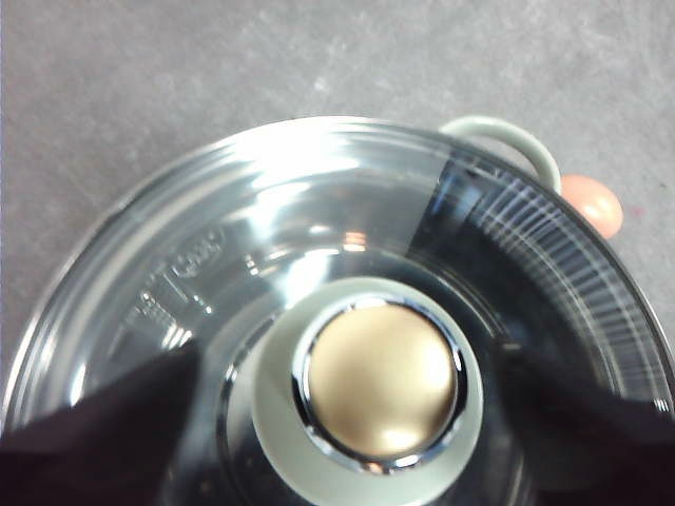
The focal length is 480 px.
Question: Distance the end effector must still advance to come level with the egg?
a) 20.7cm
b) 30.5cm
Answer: a

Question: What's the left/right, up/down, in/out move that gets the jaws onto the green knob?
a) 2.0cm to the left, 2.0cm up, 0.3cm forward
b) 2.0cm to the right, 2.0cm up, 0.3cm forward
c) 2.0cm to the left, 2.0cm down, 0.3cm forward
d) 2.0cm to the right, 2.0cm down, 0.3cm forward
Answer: c

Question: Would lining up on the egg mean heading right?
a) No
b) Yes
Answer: b

